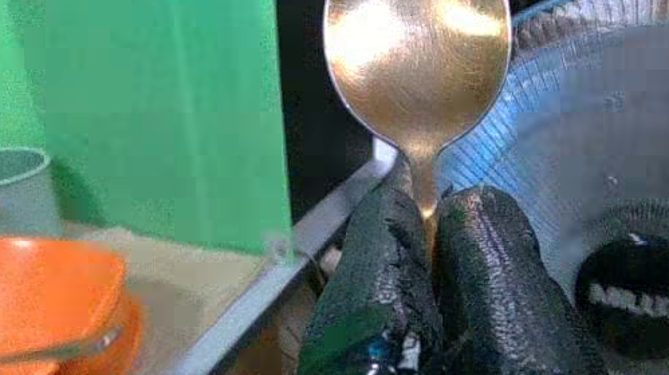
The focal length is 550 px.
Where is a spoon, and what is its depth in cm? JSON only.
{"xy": [420, 16], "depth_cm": 11.6}
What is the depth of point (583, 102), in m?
0.317
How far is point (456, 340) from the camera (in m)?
0.066
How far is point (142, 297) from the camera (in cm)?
40.2
